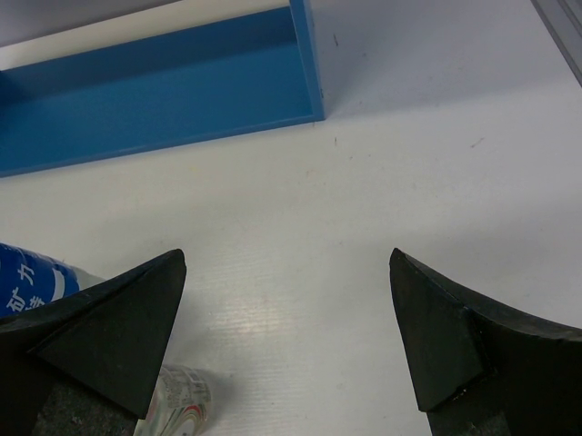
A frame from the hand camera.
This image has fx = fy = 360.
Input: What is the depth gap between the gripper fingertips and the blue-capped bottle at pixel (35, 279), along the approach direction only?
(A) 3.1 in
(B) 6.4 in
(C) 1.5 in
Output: C
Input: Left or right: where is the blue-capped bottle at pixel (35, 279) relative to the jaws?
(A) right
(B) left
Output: B
